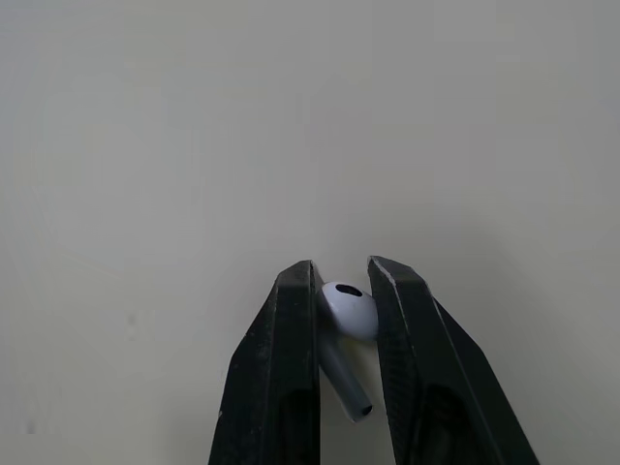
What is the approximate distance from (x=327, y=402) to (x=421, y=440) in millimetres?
29

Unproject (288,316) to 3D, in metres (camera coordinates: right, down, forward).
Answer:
(-0.004, 0.015, 0.071)

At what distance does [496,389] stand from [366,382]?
35 millimetres

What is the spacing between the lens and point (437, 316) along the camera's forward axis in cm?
7.0

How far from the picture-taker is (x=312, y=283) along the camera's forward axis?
0.269 feet

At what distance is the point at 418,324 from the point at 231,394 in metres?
0.04

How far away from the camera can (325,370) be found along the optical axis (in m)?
0.09

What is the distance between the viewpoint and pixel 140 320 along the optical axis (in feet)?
0.32

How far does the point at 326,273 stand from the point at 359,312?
0.072 feet

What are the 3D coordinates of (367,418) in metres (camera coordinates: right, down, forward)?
(0.013, 0.044, 0.090)

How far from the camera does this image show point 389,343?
7.7 cm

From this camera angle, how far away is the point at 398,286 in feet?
0.26

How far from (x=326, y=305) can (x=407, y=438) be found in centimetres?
3.1

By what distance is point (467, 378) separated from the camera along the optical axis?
61 mm

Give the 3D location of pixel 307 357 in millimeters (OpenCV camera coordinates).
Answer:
(-1, 21, 64)

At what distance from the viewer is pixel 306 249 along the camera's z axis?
0.11 m

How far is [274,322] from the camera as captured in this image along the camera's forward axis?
0.07 metres
